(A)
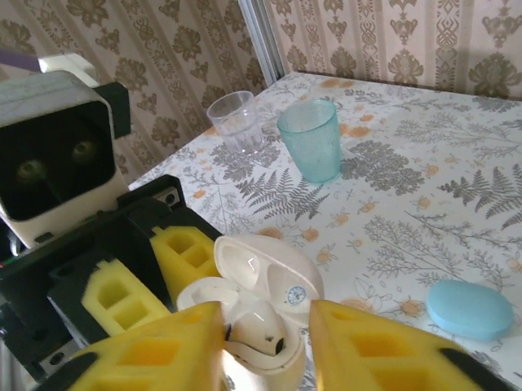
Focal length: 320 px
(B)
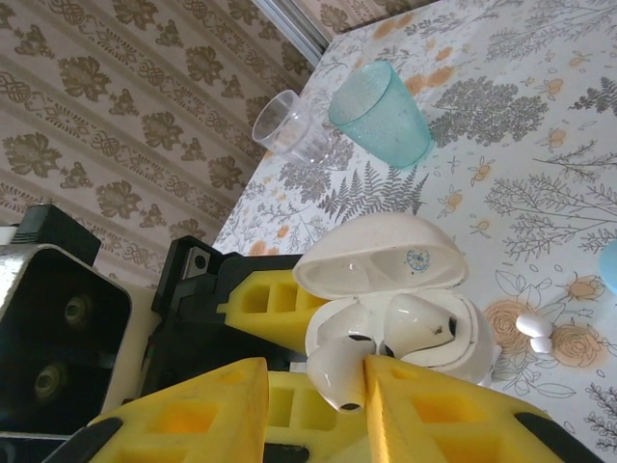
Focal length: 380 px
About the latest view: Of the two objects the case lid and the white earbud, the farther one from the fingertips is the case lid.
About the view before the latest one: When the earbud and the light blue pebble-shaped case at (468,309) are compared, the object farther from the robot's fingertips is the light blue pebble-shaped case.
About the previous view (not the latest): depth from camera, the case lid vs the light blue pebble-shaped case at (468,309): closer
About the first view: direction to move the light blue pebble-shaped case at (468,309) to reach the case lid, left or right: left
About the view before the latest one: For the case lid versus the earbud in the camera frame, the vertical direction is up.
